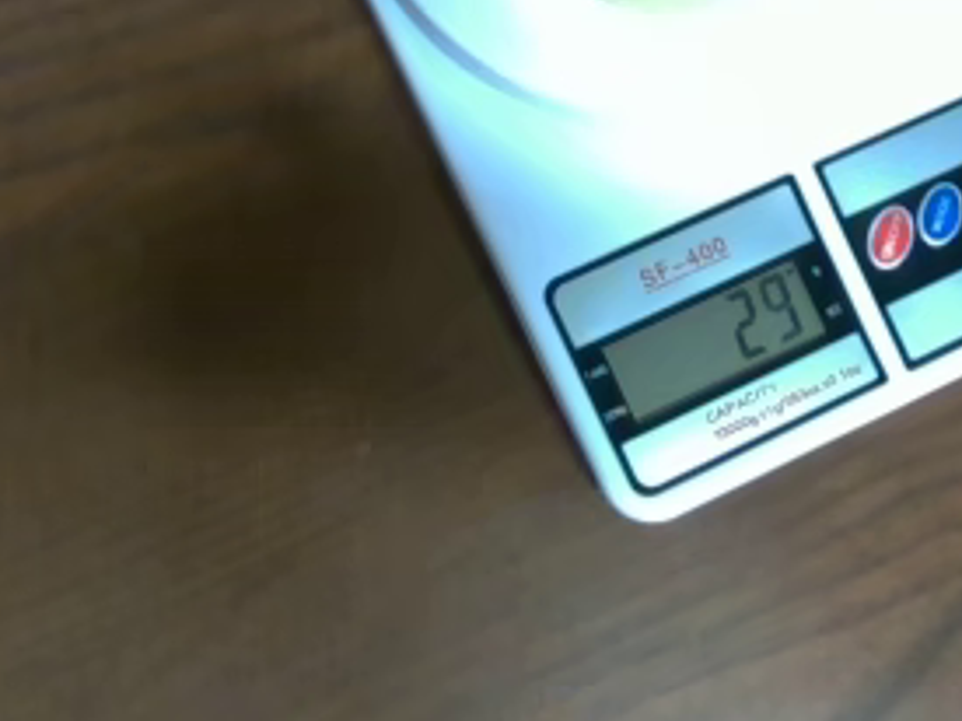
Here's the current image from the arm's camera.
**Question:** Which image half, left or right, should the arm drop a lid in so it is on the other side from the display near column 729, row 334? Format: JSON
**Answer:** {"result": "left"}

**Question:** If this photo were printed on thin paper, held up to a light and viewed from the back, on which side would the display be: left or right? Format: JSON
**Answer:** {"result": "left"}

